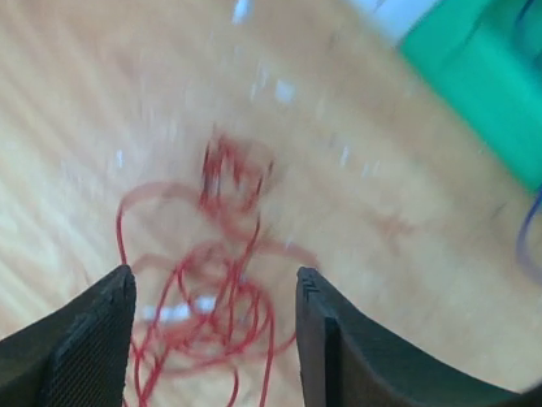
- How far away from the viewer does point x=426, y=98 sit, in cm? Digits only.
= 24.5
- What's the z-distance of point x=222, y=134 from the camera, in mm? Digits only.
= 248
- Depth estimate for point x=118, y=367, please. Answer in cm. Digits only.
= 12.1
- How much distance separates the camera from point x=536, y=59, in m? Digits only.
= 0.239
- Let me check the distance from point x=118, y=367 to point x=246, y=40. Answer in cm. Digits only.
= 16.6
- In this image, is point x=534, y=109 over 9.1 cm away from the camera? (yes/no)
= Yes
